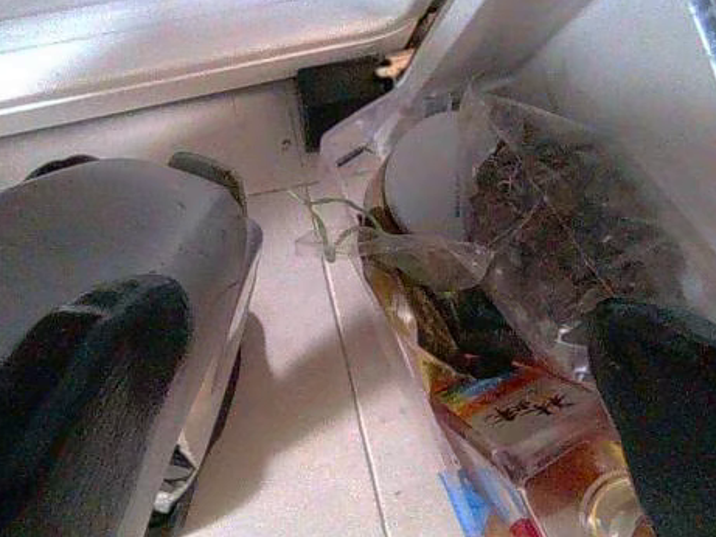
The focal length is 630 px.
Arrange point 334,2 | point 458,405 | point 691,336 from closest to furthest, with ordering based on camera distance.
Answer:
1. point 691,336
2. point 458,405
3. point 334,2

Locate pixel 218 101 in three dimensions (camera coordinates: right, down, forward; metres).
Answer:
(-0.109, -0.130, 0.482)

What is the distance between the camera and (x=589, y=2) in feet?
0.925

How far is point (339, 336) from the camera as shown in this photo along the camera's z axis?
539mm

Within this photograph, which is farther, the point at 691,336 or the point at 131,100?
the point at 131,100

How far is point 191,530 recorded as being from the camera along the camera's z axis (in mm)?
520

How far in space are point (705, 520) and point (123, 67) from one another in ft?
1.578

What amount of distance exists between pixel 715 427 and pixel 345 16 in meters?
0.435

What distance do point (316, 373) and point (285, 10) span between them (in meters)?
0.293

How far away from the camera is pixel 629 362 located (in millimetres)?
92

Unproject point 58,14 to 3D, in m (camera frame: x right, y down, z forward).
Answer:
(-0.206, -0.174, 0.421)

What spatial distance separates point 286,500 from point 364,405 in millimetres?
103

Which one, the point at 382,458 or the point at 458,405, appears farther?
the point at 382,458

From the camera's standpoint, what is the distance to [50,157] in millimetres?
469

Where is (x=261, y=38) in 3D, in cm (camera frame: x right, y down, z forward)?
(-7.2, -17.4, 46.6)

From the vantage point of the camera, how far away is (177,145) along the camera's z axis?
0.485 metres

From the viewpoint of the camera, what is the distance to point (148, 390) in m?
0.089

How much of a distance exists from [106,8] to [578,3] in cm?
32.2

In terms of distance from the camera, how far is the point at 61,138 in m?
0.469

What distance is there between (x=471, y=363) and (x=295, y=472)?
0.930 feet

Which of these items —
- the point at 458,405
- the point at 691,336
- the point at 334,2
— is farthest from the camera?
the point at 334,2

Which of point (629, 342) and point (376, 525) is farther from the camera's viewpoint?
point (376, 525)

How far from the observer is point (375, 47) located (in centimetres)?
47.0
